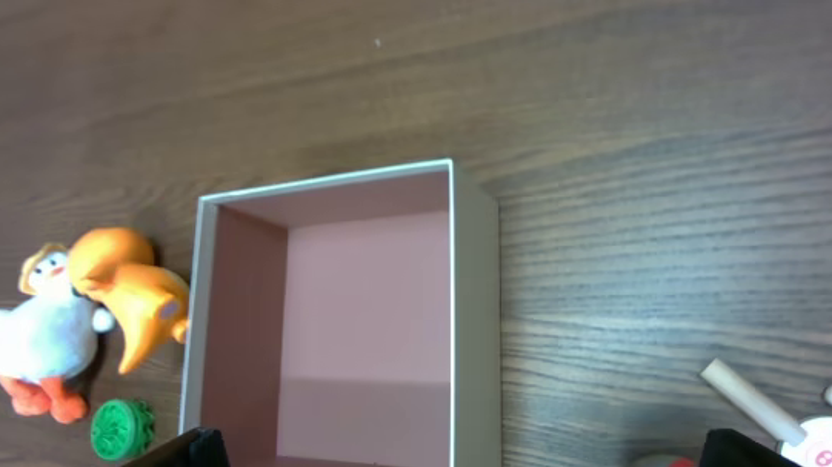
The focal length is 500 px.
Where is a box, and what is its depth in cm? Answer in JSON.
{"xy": [342, 374], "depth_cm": 38.6}
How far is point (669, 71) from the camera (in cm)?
33.1
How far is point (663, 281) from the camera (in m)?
0.313
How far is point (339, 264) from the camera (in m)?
0.403
